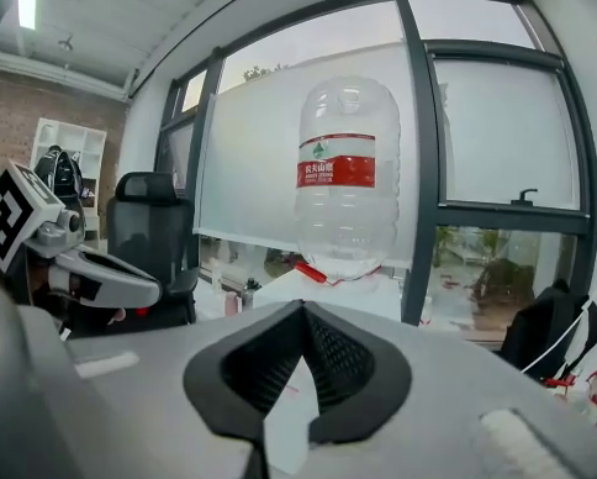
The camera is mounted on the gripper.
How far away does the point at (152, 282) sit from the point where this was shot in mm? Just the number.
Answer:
162
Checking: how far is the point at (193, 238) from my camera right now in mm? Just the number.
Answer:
1482
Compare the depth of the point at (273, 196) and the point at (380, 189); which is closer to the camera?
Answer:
point at (380, 189)
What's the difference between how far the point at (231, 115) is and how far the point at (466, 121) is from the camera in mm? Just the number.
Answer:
666
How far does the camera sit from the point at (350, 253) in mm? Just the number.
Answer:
345
